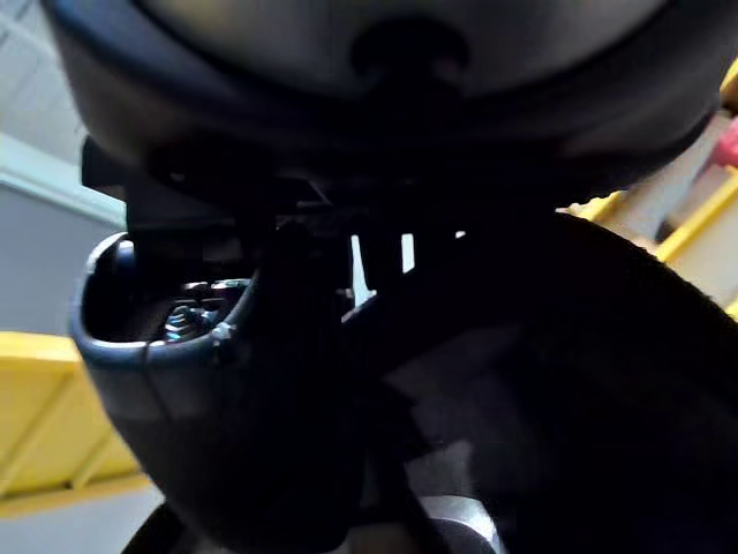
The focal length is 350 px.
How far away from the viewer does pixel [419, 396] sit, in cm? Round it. 7cm.
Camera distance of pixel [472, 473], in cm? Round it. 7cm.
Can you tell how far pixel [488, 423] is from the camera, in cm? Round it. 7cm.
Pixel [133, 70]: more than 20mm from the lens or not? Yes.
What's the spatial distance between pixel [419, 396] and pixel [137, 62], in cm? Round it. 6cm.
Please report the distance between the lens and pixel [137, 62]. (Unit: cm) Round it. 4cm.
